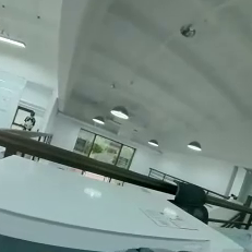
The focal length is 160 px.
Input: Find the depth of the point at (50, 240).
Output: Close to 12.4 centimeters.
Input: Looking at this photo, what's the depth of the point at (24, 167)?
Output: Roughly 28.4 centimeters from the viewpoint.
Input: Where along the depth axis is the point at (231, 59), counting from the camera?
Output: I'd say 271.1 centimeters.
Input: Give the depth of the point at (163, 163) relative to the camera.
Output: Depth: 620.8 centimeters.
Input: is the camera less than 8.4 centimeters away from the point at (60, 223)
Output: no
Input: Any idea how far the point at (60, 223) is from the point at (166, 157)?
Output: Estimated: 647.0 centimeters.
